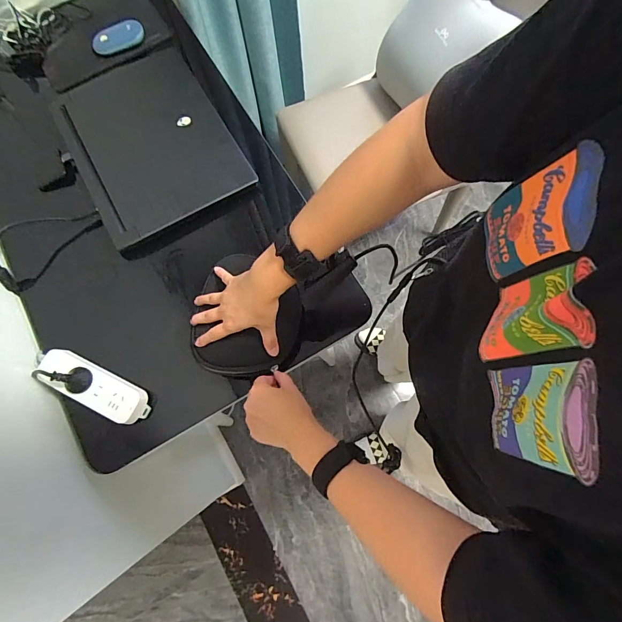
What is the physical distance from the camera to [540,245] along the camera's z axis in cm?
22.4

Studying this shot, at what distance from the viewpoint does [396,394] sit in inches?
50.90

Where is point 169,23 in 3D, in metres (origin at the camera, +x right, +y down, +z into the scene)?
(-0.310, -0.632, 0.801)

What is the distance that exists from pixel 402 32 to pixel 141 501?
113.4cm

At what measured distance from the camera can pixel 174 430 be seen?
0.77 metres

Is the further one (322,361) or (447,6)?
(322,361)

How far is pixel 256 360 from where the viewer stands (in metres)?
0.52

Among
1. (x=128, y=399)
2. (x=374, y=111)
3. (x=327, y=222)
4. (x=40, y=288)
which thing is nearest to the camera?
(x=327, y=222)

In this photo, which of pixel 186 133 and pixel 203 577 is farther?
pixel 203 577

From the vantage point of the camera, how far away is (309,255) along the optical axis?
15.11 inches

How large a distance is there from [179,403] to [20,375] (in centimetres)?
30.2

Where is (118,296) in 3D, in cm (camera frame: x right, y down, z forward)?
(-38.1, -2.8, 72.0)

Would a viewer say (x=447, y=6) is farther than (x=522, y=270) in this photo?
Yes

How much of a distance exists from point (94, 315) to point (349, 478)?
0.60 m

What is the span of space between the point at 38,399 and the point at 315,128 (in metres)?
1.02

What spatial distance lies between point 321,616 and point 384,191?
53.97 inches

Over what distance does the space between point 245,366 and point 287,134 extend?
2.887ft

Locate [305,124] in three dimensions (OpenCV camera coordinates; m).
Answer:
(-0.017, -0.579, 1.133)

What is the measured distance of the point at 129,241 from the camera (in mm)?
619

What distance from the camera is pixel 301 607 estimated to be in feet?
3.83

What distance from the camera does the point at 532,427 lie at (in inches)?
8.60

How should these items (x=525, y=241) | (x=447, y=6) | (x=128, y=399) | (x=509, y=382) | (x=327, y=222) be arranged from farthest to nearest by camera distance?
(x=447, y=6)
(x=128, y=399)
(x=327, y=222)
(x=509, y=382)
(x=525, y=241)

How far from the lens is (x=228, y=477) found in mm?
1162
